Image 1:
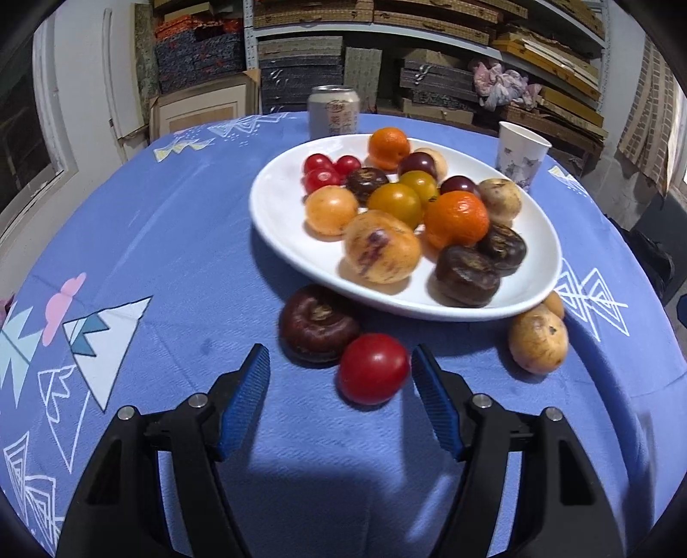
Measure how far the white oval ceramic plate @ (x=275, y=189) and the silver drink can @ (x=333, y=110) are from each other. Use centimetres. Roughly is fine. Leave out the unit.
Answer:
15
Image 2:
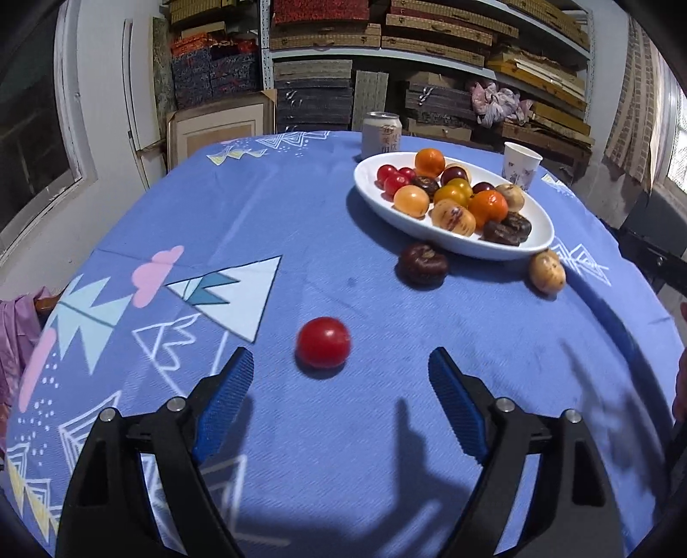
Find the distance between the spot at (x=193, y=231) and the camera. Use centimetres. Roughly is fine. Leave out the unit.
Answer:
27
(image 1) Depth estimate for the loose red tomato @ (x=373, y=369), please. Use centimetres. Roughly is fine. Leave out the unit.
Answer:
10
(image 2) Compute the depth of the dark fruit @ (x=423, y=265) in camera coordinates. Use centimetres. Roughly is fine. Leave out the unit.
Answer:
20
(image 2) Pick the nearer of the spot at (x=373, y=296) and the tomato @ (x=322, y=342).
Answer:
tomato @ (x=322, y=342)
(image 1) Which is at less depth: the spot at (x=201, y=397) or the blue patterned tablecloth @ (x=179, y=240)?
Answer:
spot at (x=201, y=397)
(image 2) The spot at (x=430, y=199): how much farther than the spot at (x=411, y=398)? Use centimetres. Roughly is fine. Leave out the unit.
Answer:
15
